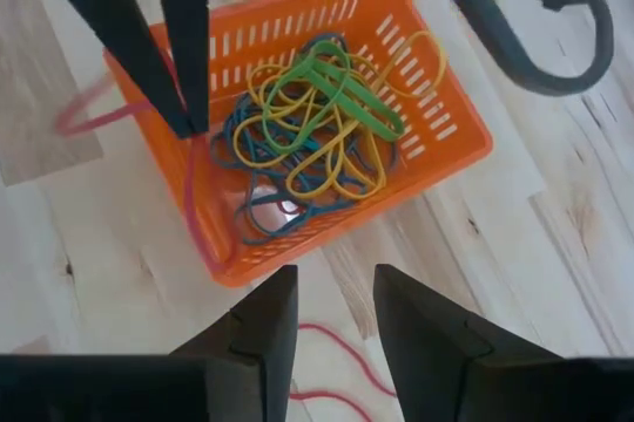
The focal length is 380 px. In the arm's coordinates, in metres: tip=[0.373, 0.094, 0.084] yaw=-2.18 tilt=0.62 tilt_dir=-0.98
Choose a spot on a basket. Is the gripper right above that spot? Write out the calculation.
Basket: pixel (261, 29)
Spot straight below the gripper: (274, 286)
Offset right in the image ≈ -0.015 m
Offset up in the image ≈ 0.128 m
Image right, in the arm's axes = (cos(yaw), sin(yaw)) = (cos(-2.18), sin(-2.18)) = (-0.572, -0.820)
Image up, in the arm's axes = (-sin(yaw), cos(yaw)) = (0.820, -0.572)
Move = offset right · image right + offset up · image up = -0.015 · (-0.572, -0.820) + 0.128 · (0.820, -0.572) = (0.114, -0.061) m
Target = tip + move = (0.373, 0.094) + (0.114, -0.061) = (0.487, 0.033) m
Length of the move = √(0.114² + (-0.061)²) = 0.129 m
Lined up (within 0.02 m)? 0.129 ≥ 0.02, so no
